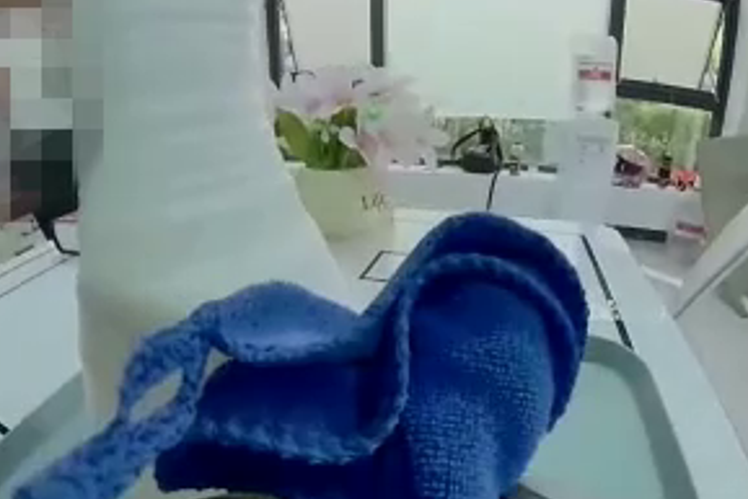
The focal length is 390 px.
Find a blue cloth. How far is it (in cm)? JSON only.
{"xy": [392, 422], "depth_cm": 7.3}
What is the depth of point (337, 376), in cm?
8.1
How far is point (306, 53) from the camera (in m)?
2.768
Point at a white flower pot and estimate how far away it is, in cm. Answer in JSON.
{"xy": [345, 200], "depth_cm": 43.1}
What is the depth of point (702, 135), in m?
2.538
